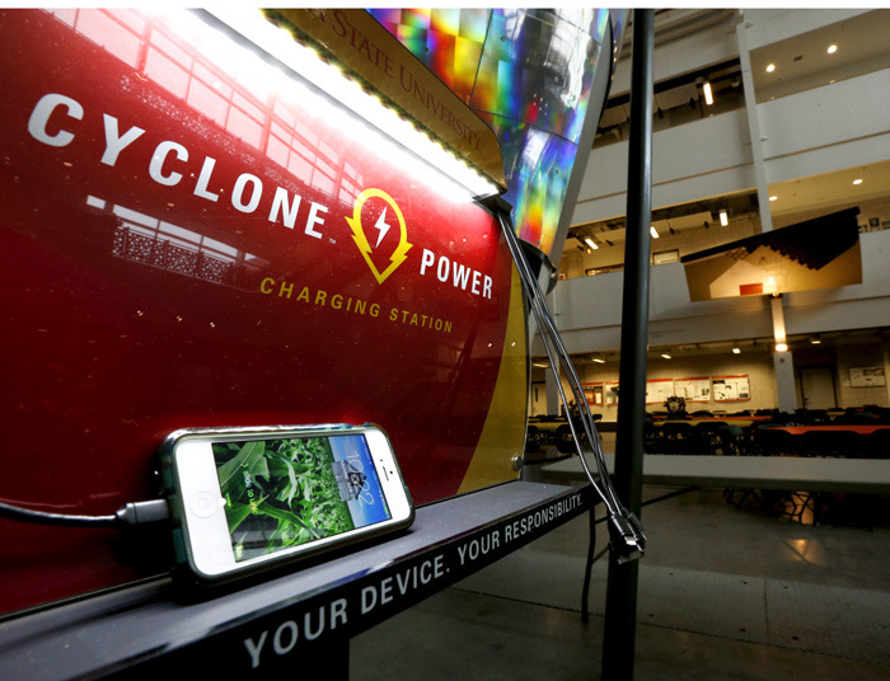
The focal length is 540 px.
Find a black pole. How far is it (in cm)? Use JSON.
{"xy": [632, 355], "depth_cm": 53.1}
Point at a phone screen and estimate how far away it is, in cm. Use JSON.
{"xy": [296, 491], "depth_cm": 28.3}
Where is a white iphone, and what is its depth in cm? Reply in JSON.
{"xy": [279, 493], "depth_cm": 27.4}
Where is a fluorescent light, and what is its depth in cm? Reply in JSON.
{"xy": [351, 95], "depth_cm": 35.4}
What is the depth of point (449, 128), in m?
0.396
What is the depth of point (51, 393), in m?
0.240
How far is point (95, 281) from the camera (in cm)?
25.4
